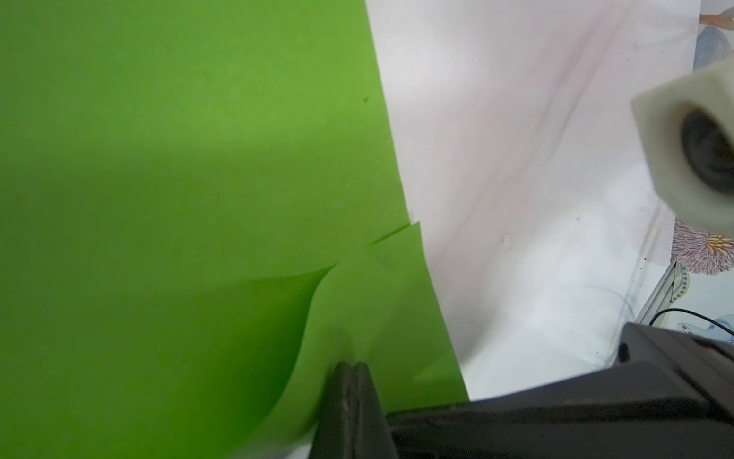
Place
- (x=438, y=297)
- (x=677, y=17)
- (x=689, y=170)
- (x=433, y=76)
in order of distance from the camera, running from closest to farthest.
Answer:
(x=689, y=170) < (x=433, y=76) < (x=438, y=297) < (x=677, y=17)

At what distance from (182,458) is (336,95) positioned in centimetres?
8.7

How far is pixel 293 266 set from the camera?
8.2cm

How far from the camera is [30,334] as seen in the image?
5.2 cm

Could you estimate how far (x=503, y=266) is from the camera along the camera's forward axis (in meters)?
0.157

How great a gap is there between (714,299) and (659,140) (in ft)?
2.090

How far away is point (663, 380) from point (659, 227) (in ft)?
1.355

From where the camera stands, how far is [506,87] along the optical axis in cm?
13.2

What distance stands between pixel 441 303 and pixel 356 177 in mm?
65

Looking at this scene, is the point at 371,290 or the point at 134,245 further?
the point at 371,290

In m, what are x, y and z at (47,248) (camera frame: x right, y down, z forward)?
(-0.054, 0.003, 0.051)

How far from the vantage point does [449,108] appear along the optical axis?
4.36 inches

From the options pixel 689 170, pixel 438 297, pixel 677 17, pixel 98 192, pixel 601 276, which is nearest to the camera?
pixel 98 192

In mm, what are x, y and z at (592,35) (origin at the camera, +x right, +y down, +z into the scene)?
(132, -106, 184)

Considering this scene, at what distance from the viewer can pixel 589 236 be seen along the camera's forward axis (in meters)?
0.233

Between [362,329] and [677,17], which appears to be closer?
[362,329]

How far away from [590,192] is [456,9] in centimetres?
17.2

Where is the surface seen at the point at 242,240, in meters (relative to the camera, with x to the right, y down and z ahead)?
(-0.029, 0.002, 0.072)

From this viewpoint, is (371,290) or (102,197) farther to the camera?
(371,290)

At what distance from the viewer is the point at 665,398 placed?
0.270ft

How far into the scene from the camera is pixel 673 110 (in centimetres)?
7.4

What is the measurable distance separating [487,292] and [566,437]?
0.244 ft

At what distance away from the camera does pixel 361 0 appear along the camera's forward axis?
0.080 meters
